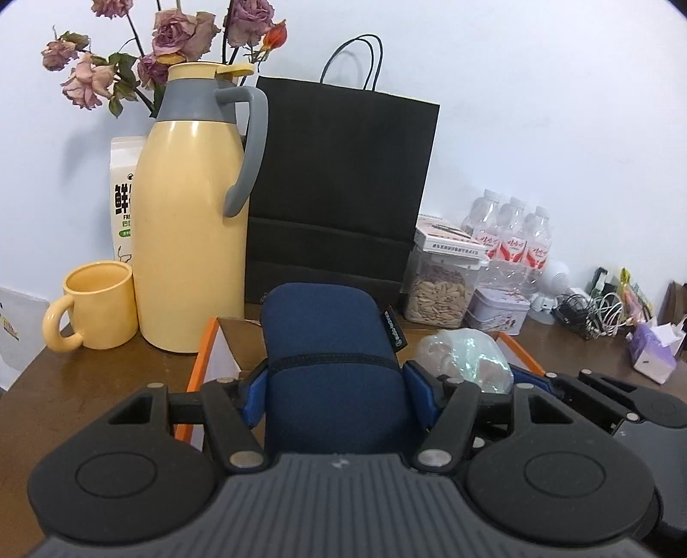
> If I'm looking through this camera, how far away is pixel (x=405, y=214)? A rough figure will do.
Pixel (x=405, y=214) sits about 43 centimetres away.
> Is it more than 40 centimetres from the camera to pixel (x=601, y=358)? (yes/no)
yes
> Camera distance of pixel (x=408, y=445)? A rough figure will do.
I'd estimate 11 centimetres.
> Let me know the depth of pixel (x=348, y=161). A rough figure will do.
Approximately 41 centimetres.
> Check the photo: how much farther is pixel (x=438, y=192) than pixel (x=256, y=21)? A rough figure will do.
About 28 centimetres.
> How far is pixel (x=130, y=75) from where the picture was taken? A rough figure will do.
31 centimetres or so.
> How far off is pixel (x=130, y=75) from pixel (x=408, y=445)? A rough figure will do.
Straight line: 53 centimetres.
